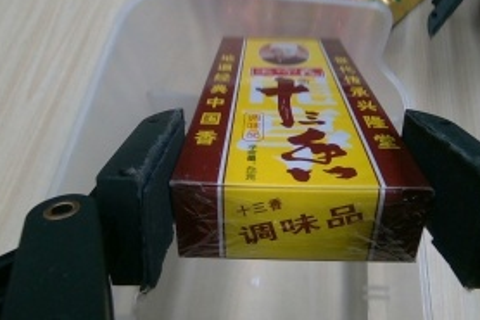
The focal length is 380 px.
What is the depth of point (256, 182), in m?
0.08
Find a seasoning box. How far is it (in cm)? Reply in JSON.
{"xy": [299, 185], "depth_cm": 8.0}
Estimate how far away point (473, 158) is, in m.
0.07
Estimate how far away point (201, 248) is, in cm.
8.4
